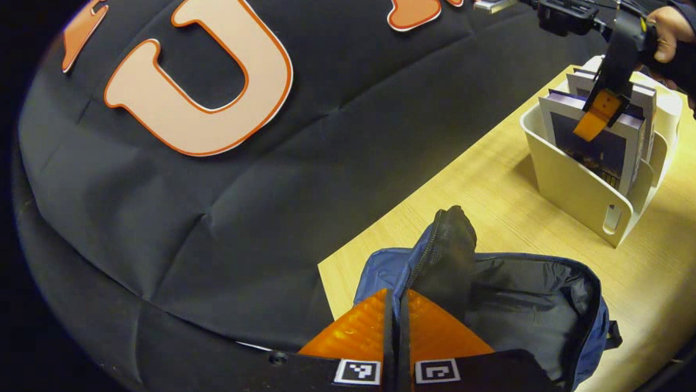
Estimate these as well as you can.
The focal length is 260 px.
I want to know how far the spot at pixel 582,252 is from the camera. Give it in m.
0.276 meters
Which sits closer to the camera, the spot at pixel 295,207 or the spot at pixel 364,328, in this frame?
the spot at pixel 364,328
how much further is the spot at pixel 385,30 than the spot at pixel 337,334 from the cam
Give it in m.
0.235 meters
Camera distance of the spot at pixel 299,223, in m?
0.561 meters
Estimate depth: the spot at pixel 463,53. Give it in m.
0.390 meters
Distance of the spot at pixel 463,53 relative to the spot at pixel 337,334, in m?
0.544 meters
